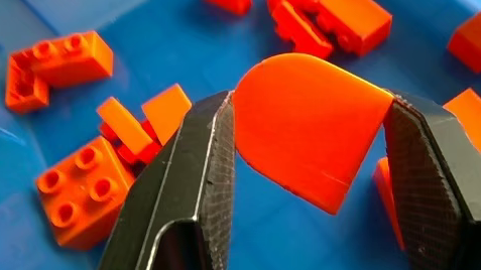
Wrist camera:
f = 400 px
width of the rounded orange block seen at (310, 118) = 36 mm
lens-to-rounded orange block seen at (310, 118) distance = 97 mm
